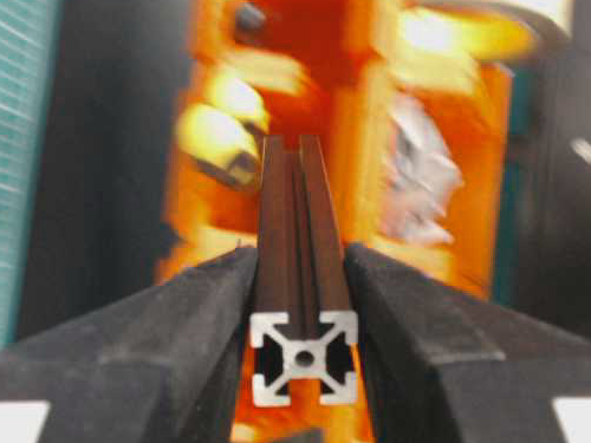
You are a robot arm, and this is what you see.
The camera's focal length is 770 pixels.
[request] distance camera the surface at (556,286)
[reply] Roughly 0.555 m
[request] Give me the direct distance from the surface at (57,147) to the surface at (342,182).
[reply] Roughly 0.235 m
[request] Estimate the distance that separates the surface at (396,187) and the blurred orange container rack at pixel (329,99).
[reply] Roughly 0.080 m
